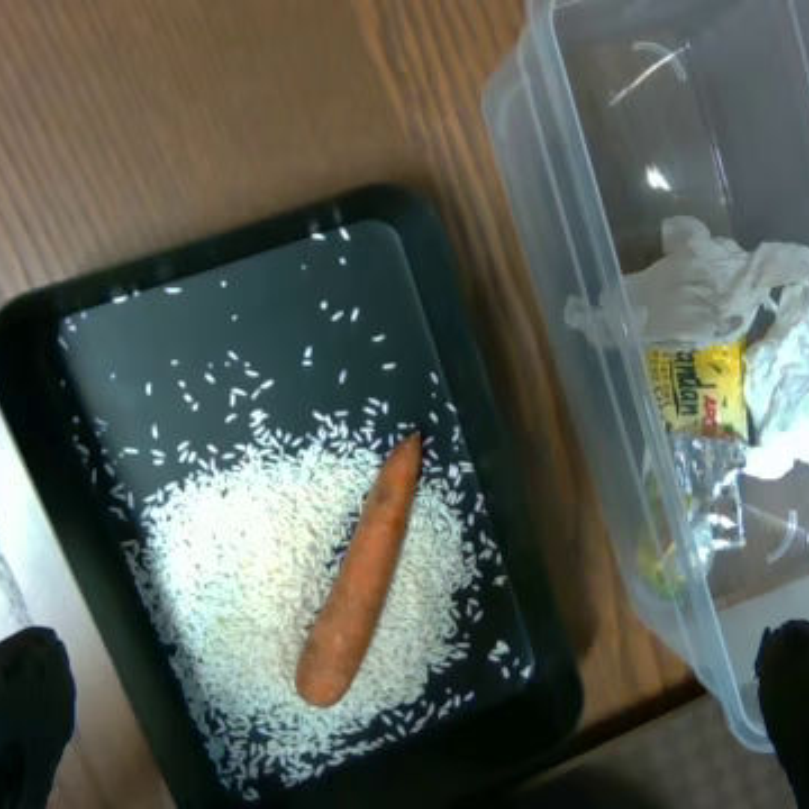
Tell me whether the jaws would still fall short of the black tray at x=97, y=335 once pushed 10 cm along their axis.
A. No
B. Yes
B
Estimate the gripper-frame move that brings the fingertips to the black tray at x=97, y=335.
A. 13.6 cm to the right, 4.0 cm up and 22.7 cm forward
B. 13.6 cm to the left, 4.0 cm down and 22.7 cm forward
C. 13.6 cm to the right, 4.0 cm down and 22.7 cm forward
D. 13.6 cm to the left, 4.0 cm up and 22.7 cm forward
B
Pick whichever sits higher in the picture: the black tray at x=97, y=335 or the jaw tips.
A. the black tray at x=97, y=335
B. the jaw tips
A
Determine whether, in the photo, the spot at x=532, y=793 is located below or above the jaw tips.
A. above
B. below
B
